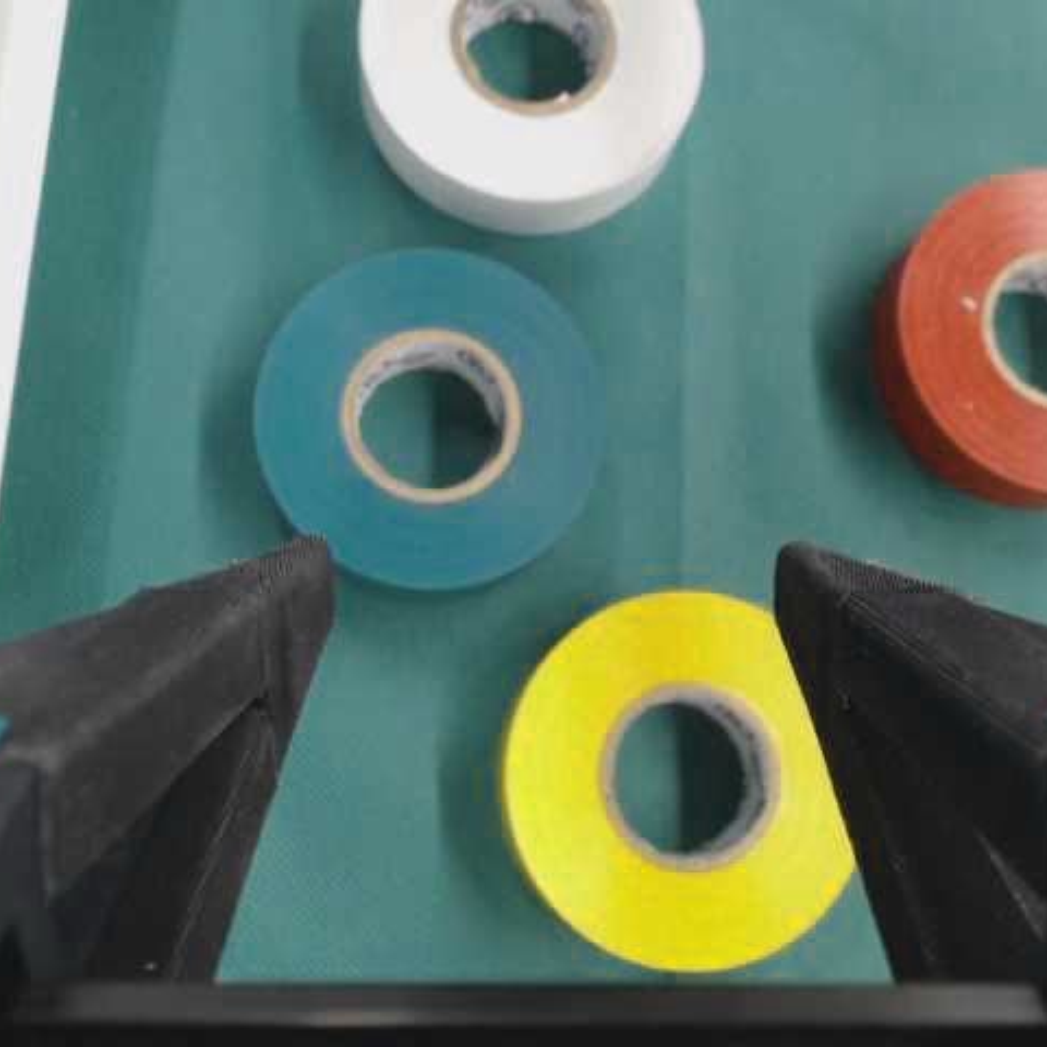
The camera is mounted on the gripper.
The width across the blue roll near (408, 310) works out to seven centimetres.
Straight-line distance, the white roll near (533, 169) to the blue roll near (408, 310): four centimetres.
